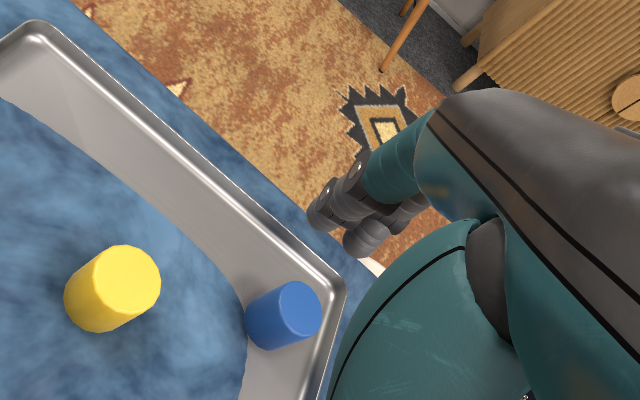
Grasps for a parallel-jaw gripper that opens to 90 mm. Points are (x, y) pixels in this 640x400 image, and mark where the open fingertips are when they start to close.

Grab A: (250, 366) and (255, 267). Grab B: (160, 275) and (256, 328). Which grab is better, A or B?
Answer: A

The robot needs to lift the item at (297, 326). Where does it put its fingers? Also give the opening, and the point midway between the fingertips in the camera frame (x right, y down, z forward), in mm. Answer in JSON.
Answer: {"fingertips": [[256, 280], [289, 361]], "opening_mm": 61, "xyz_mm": [-33, 85, 409]}

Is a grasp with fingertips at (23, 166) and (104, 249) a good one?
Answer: No

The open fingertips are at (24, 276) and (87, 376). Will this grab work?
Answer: No

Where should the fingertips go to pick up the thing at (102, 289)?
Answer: [[71, 250], [134, 339]]

